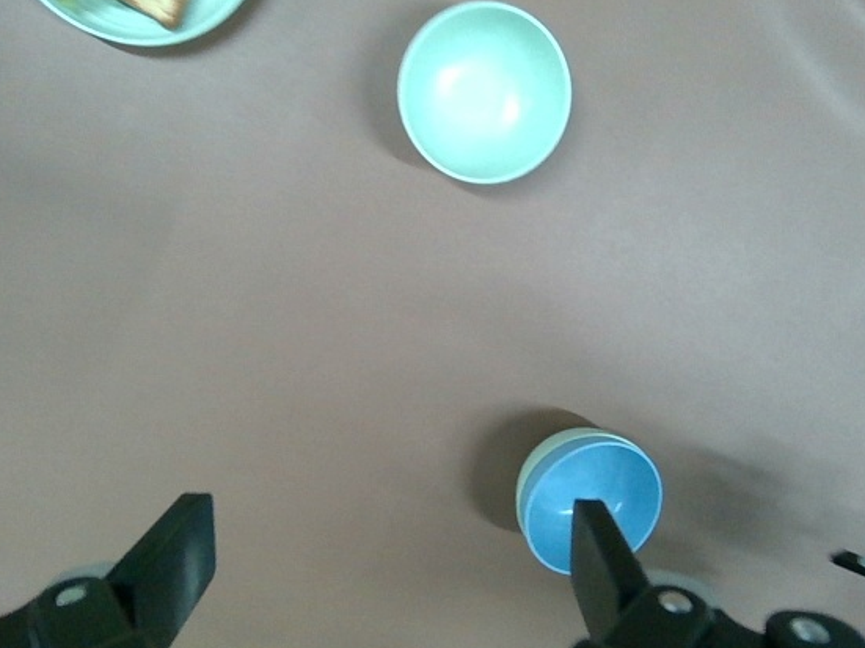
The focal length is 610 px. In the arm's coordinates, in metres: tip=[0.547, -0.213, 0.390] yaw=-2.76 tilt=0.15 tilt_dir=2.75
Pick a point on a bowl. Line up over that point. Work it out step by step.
Bowl: pixel (484, 74)
Spot straight below the gripper: (372, 286)
Error right in the picture ≈ 0.100 m
Error up in the picture ≈ 0.181 m
Picture right, in the arm's axes = (cos(yaw), sin(yaw)) = (cos(-2.76), sin(-2.76)) = (-0.928, -0.372)
Picture up, in the arm's axes = (-sin(yaw), cos(yaw)) = (0.372, -0.928)
Move = error right * picture right + error up * picture up = 0.100 * (-0.928, -0.372) + 0.181 * (0.372, -0.928) = (-0.025, -0.205) m
New position = tip + move = (0.547, -0.213) + (-0.025, -0.205) = (0.522, -0.418) m
Length of the move = sqrt((-0.025)^2 + (-0.205)^2) = 0.207 m
Already lined up (within 0.02 m)? 0.207 >= 0.02, so no
